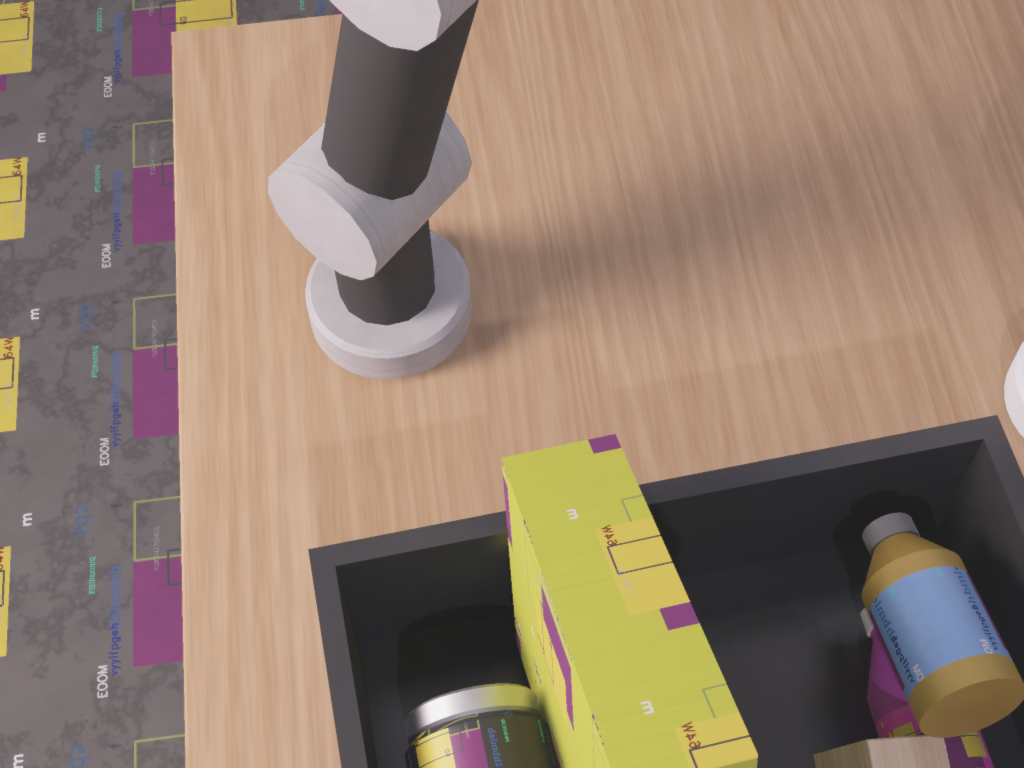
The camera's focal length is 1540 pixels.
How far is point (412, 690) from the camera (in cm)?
92.7
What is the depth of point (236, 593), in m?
0.96
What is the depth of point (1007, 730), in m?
0.91
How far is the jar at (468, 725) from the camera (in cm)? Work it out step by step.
Physical size ≈ 7.7 cm
Opposite edges: (405, 725), (548, 725)
Size in pixels = 548 − 405 = 143 px
Depth = focal length × physical size ÷ size in pixels = 1540 × 7.7 ÷ 143 = 82.9 cm
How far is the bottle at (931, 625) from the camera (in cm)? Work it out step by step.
Physical size ≈ 12.6 cm
Opposite edges: (878, 518), (982, 727)
Size in pixels = √((982 − 878)² + (727 − 518)²) = 233 px
Depth = focal length × physical size ÷ size in pixels = 1540 × 12.6 ÷ 233 = 83.3 cm
